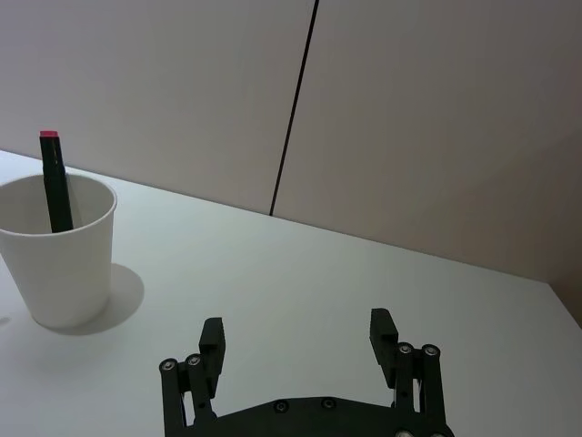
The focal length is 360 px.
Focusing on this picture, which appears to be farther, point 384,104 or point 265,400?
point 384,104

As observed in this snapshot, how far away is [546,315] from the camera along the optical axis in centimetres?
47.5

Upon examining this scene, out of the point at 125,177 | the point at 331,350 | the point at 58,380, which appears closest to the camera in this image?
the point at 58,380

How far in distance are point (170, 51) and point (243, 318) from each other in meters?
0.32

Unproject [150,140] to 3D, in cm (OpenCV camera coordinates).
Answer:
(-18.8, -10.6, 48.5)

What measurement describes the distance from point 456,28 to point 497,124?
0.12 metres

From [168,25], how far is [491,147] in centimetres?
40.5

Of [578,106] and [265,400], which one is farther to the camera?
[578,106]

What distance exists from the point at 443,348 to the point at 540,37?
340mm

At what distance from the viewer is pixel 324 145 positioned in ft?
1.51

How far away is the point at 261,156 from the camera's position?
0.48 m

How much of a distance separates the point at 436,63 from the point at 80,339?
0.45 meters

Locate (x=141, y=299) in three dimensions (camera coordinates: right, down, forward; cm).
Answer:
(-14.7, 8.1, 35.6)

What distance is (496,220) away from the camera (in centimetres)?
48.6

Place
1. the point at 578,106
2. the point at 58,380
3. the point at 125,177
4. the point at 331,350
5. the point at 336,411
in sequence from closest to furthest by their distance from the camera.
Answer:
the point at 336,411 < the point at 58,380 < the point at 331,350 < the point at 578,106 < the point at 125,177

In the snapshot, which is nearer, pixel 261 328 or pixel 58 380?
pixel 58 380

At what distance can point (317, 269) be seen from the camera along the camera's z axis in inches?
17.85

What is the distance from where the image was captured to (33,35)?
425 mm

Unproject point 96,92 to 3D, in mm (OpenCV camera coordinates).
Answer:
(-246, -162, 456)

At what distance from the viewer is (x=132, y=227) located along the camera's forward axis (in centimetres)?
44.4

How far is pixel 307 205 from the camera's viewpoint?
0.51 metres

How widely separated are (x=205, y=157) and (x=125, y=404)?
12.35 inches

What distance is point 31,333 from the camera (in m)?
0.30
